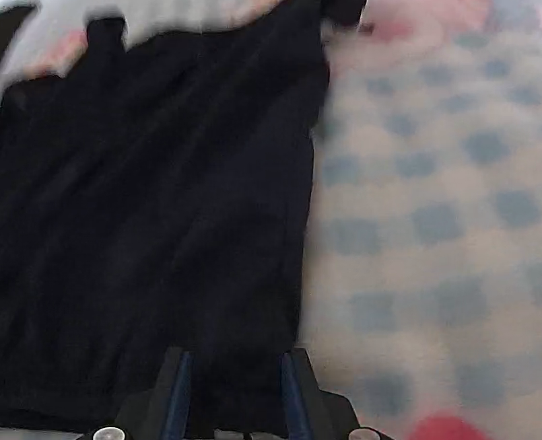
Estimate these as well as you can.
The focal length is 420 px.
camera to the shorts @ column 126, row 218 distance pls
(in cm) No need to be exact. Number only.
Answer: 18
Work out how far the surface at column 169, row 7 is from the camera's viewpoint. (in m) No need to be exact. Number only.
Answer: 0.34
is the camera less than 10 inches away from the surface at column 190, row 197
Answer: Yes
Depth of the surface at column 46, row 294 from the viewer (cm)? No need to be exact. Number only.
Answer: 17
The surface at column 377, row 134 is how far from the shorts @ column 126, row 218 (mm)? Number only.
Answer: 116
